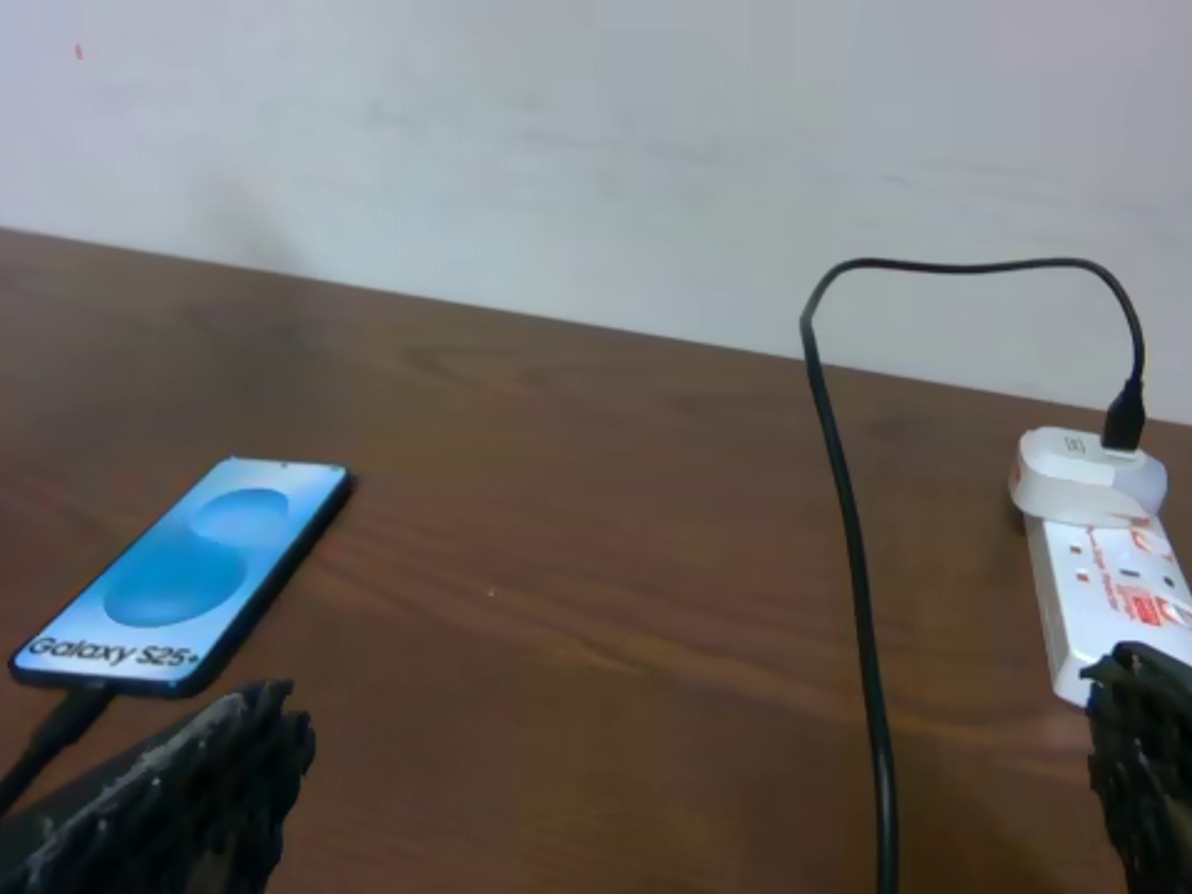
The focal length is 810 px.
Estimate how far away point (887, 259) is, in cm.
56.9
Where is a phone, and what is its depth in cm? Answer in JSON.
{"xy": [147, 632], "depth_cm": 32.0}
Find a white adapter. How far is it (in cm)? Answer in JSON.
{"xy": [1086, 487], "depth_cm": 39.7}
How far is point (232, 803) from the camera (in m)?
0.081
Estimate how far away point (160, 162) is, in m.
0.684
